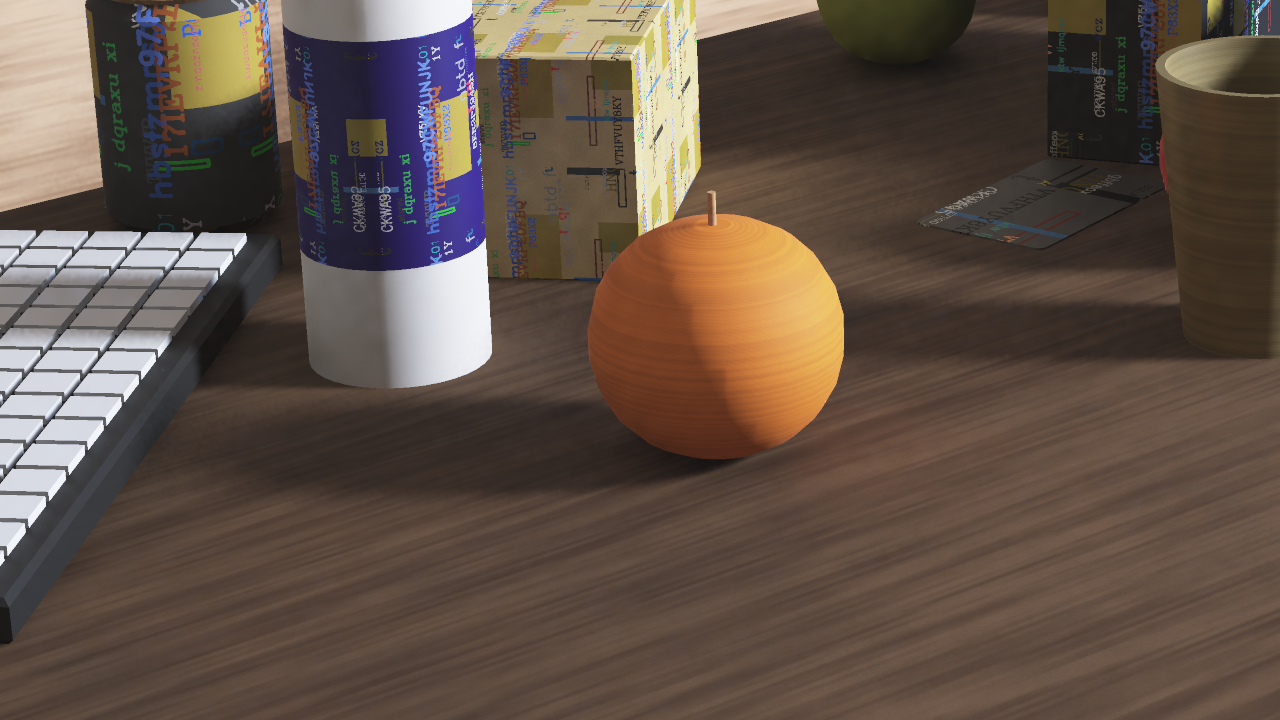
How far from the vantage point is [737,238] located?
3.401 ft

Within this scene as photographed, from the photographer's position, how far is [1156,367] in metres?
1.117

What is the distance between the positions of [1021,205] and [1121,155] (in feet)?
0.204

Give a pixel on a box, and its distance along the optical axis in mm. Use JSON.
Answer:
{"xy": [582, 128], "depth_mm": 1191}

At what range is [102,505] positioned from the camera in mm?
1034

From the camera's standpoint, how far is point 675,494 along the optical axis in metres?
1.038

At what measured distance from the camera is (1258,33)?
137.0cm

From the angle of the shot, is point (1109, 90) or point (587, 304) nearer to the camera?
point (587, 304)

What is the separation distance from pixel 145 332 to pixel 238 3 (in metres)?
0.163

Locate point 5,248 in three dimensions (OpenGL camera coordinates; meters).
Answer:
(-0.219, 0.039, -1.216)

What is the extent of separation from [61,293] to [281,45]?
61.6 centimetres

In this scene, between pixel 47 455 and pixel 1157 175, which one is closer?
pixel 47 455

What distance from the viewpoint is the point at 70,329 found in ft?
3.737

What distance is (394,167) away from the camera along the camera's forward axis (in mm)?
1099

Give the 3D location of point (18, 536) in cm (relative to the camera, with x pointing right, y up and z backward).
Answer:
(-17.5, -5.0, -98.9)

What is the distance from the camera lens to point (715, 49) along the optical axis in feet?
4.823

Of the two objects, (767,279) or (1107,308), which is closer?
(767,279)

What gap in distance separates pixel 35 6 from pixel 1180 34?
632 millimetres
